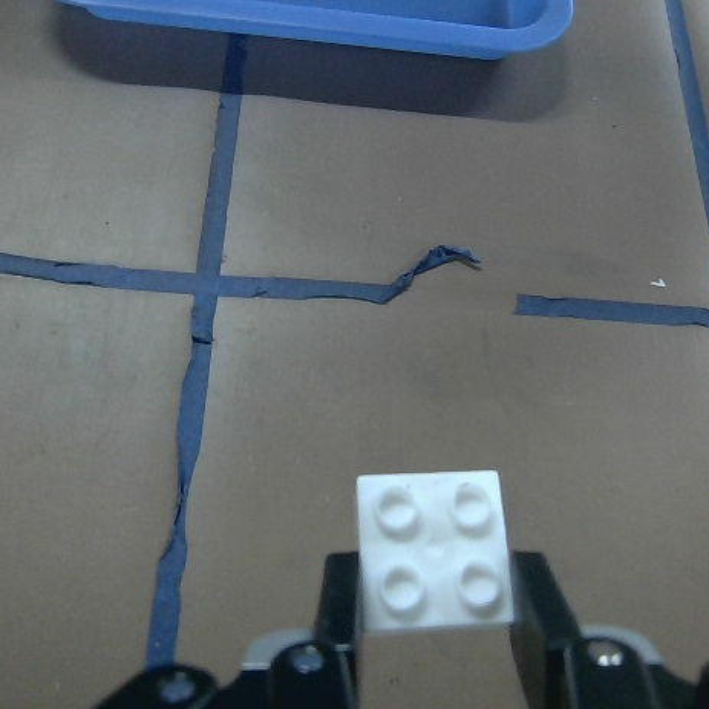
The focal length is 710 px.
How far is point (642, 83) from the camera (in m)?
0.380
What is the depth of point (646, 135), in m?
0.365
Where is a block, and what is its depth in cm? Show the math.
Position in the image: (432, 529)
Edge pixels: (430, 473), (438, 626)
Size in the image = √((438 − 430)² + (626 − 473)²) = 153 px
Actual size ≈ 3.0 cm
Distance from the camera = focal length × actual size / size in the image = 710 × 3.0 / 153 = 13.9 cm
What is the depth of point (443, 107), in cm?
35.6
